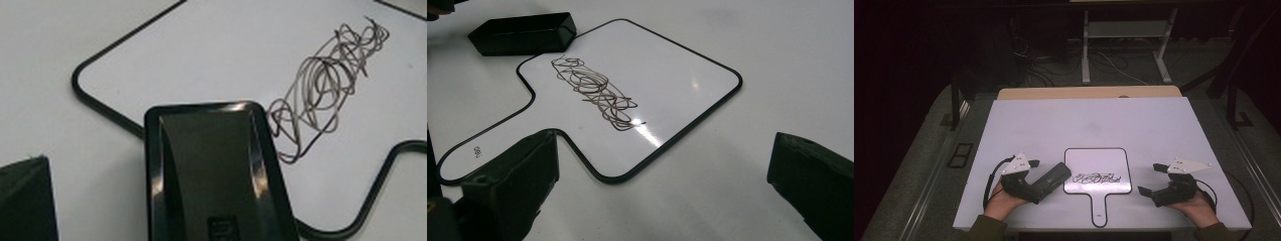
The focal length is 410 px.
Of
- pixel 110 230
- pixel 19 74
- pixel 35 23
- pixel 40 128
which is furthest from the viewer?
pixel 35 23

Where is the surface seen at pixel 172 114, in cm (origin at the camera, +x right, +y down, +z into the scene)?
(-1.7, -0.2, 16.9)

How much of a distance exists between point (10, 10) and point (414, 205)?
0.848 feet

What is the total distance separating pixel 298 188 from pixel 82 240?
9.5 cm

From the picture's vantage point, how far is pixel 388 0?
31.7 cm

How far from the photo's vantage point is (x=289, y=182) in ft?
0.610

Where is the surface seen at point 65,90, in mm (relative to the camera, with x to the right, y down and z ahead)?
(-78, -16, 219)

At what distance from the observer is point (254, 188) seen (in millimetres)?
147

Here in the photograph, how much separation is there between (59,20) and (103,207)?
0.143m

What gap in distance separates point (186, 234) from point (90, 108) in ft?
0.340

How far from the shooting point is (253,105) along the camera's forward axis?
0.176 meters

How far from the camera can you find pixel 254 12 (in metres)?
0.284

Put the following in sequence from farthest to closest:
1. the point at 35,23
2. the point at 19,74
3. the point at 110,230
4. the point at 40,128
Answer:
1. the point at 35,23
2. the point at 19,74
3. the point at 40,128
4. the point at 110,230

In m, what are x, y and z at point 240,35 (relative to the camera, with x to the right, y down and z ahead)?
(0.017, -0.054, 0.264)

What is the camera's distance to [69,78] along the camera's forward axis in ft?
0.739

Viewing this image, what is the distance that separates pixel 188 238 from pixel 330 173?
8.7 cm

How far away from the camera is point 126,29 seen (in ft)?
0.858

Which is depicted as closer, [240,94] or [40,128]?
[40,128]

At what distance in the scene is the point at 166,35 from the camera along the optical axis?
0.258m

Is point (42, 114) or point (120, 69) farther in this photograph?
point (120, 69)

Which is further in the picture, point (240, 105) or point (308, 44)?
point (308, 44)

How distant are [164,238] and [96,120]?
93 millimetres

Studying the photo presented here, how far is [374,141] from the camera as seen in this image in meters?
0.208
